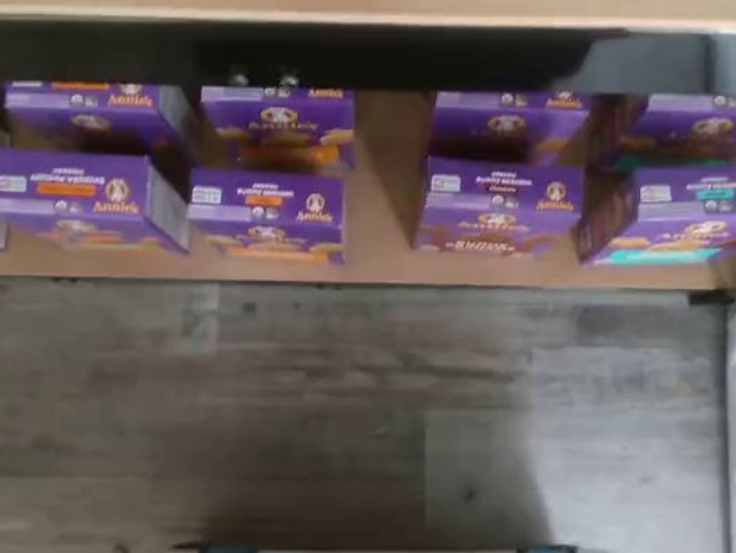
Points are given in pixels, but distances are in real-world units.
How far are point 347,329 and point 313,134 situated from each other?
0.856 feet

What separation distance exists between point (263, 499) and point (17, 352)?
0.34 metres

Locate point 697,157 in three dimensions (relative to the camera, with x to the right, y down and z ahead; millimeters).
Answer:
(348, -125, 896)

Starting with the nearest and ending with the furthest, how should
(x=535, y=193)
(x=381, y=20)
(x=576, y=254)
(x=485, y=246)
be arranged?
1. (x=381, y=20)
2. (x=535, y=193)
3. (x=485, y=246)
4. (x=576, y=254)

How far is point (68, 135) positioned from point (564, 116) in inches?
18.88

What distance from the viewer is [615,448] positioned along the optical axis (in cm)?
96.8

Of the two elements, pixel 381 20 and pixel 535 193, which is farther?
pixel 535 193

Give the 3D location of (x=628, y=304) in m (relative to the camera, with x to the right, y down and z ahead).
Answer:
(0.306, 0.033, 0.993)

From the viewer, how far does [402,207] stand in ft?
3.10

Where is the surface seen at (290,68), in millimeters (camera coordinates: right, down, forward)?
(-30, -82, 330)

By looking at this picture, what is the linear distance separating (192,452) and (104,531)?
0.428ft

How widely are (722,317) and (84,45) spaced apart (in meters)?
0.86

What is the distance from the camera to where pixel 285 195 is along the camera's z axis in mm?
737

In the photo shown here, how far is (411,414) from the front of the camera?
0.97 meters

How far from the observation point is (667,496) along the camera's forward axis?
3.145 ft

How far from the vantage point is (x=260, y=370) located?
983 millimetres

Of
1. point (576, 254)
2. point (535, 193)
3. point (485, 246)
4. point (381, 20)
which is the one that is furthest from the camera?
point (576, 254)

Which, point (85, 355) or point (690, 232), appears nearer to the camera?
point (690, 232)

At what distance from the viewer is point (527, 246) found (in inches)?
33.99

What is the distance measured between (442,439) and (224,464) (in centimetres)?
25.4

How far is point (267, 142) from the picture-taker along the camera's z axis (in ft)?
2.82

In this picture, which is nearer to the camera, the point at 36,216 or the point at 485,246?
the point at 36,216

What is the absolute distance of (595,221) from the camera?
873mm
